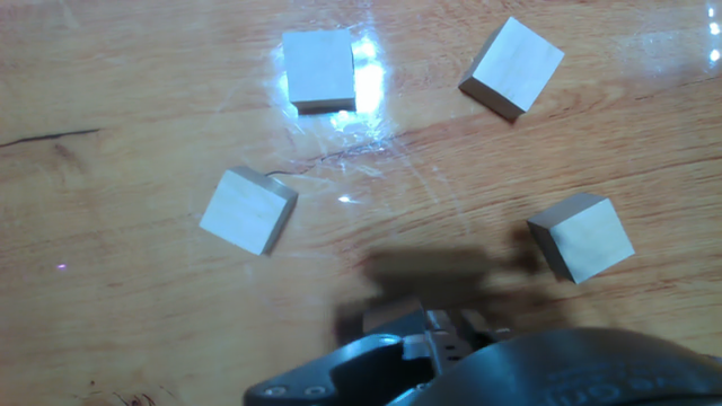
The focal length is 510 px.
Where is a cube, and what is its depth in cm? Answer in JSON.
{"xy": [504, 79], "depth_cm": 37.2}
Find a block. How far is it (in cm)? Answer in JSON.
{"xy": [578, 230], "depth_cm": 38.3}
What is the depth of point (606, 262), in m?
0.385
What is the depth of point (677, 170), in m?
0.430
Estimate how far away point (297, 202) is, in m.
0.425
